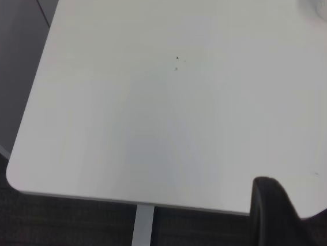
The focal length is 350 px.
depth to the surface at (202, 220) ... 131.4 cm
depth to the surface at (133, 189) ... 47.9 cm
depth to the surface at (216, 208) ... 46.3 cm
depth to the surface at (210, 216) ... 131.9 cm
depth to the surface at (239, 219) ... 131.0 cm
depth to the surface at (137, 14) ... 60.7 cm
